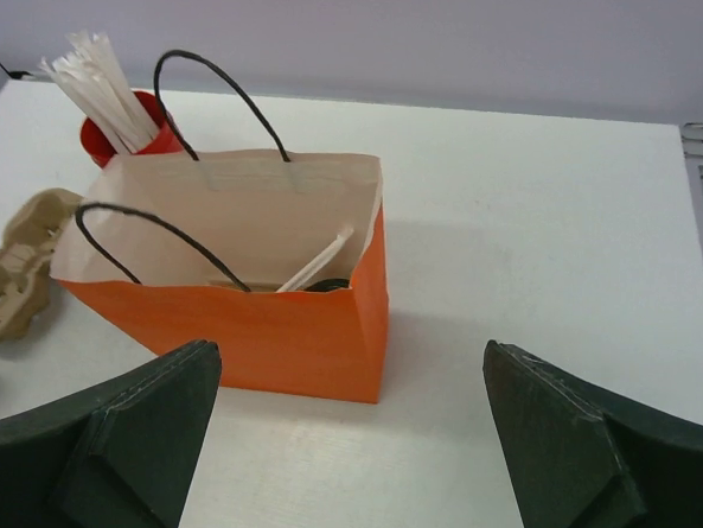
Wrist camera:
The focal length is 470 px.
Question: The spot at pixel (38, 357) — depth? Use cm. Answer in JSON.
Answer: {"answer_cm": 57.8}

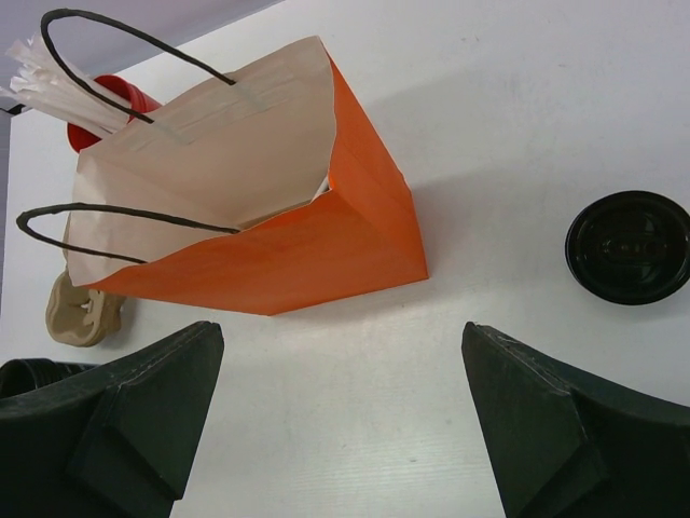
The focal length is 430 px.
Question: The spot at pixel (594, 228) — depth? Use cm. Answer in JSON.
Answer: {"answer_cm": 34.9}

